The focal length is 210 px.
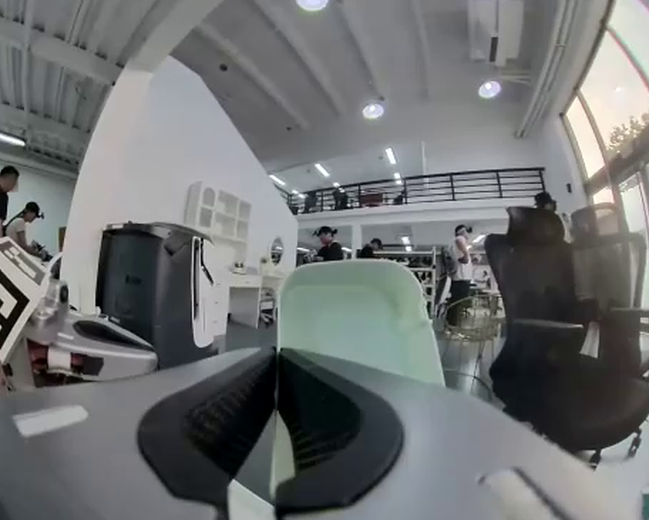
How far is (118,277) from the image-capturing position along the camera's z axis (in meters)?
0.883

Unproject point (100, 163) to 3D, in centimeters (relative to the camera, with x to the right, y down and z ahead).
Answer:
(-141.4, -62.2, 83.3)

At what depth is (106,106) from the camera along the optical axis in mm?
765

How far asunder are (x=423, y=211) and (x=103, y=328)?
5.825 metres

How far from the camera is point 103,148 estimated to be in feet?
2.727

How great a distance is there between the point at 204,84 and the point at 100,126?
2393 mm

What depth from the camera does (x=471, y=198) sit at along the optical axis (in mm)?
4938

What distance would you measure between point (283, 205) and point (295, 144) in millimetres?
3740

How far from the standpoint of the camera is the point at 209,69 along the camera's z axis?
3.756 meters

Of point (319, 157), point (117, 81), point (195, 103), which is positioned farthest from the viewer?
point (319, 157)

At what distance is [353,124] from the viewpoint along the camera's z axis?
234.73 inches

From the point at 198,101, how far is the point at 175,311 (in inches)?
118.53

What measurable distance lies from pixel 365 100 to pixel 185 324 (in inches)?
271.69

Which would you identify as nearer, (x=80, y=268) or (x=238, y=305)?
(x=80, y=268)

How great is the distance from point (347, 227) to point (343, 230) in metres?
0.385

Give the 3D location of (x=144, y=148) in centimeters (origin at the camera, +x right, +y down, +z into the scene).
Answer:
(-190.4, -121.2, 162.9)

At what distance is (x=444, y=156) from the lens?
542.8 centimetres

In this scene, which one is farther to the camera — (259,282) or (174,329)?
(259,282)

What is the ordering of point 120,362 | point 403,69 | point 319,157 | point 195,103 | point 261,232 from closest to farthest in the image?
point 120,362, point 195,103, point 261,232, point 403,69, point 319,157

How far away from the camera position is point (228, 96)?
475.2 cm

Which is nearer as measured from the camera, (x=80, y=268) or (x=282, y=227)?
(x=80, y=268)

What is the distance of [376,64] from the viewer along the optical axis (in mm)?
4156

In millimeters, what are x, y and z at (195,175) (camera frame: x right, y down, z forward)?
(-1674, -1119, 2373)
